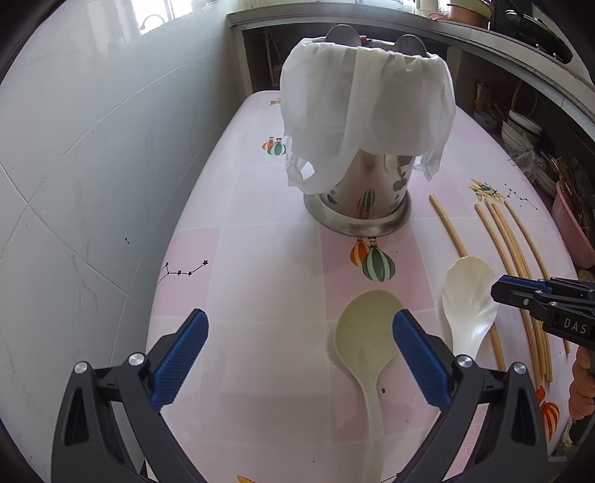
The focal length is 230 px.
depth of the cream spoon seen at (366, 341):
15.7 cm
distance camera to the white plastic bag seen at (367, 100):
9.4 cm
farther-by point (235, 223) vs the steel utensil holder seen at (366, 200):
4.5 cm
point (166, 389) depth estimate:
6.1 cm
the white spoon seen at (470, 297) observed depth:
16.5 cm
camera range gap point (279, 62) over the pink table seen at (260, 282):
95.6 cm
